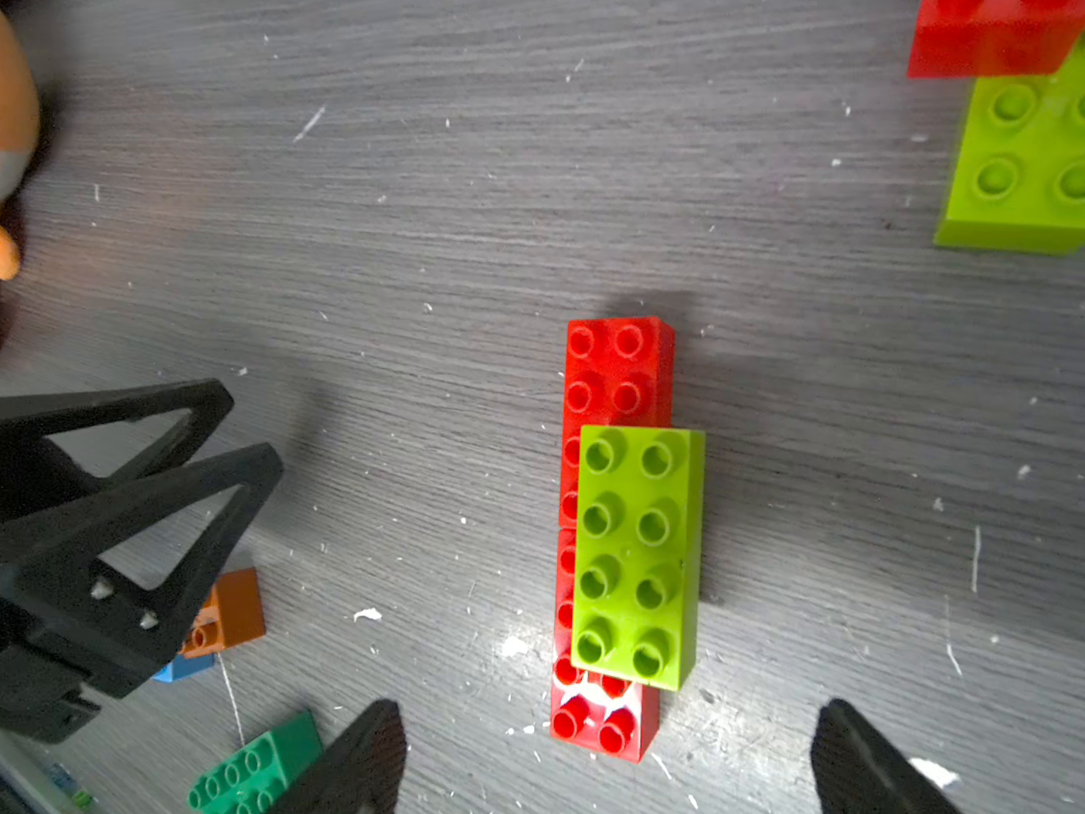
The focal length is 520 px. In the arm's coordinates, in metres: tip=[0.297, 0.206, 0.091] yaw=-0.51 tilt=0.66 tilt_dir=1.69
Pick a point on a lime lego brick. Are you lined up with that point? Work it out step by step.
Lime lego brick: pixel (637, 586)
Going straight down, the gripper lands at: (688, 648)
Offset right in the image ~ -0.011 m
Offset up in the image ~ 0.014 m
Image right, in the arm's axes = (cos(yaw), sin(yaw)) = (cos(-0.51), sin(-0.51)) = (0.873, -0.488)
Image up, in the arm's axes = (-sin(yaw), cos(yaw)) = (0.488, 0.873)
Move = offset right * image right + offset up * image up = -0.011 * (0.873, -0.488) + 0.014 * (0.488, 0.873) = (-0.003, 0.018) m
Target = tip + move = (0.297, 0.206) + (-0.003, 0.018) = (0.294, 0.224) m
Distance to move = sqrt((-0.003)**2 + 0.018**2) = 0.018 m
Lined up (within 0.02 m)? 0.018 < 0.02, so yes
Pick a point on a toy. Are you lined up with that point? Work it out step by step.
Toy: pixel (1002, 12)
Going straight down, the gripper lands at: (688, 648)
Offset right in the image ~ 0.070 m
Offset up in the image ~ 0.132 m
Image right, in the arm's axes = (cos(yaw), sin(yaw)) = (cos(-0.51), sin(-0.51)) = (0.873, -0.488)
Image up, in the arm's axes = (-sin(yaw), cos(yaw)) = (0.488, 0.873)
Move = offset right * image right + offset up * image up = 0.070 * (0.873, -0.488) + 0.132 * (0.488, 0.873) = (0.126, 0.081) m
Target = tip + move = (0.297, 0.206) + (0.126, 0.081) = (0.423, 0.287) m
Distance to move = sqrt(0.126**2 + 0.081**2) = 0.150 m
Lined up (within 0.02 m)? 0.150 >= 0.02, so no
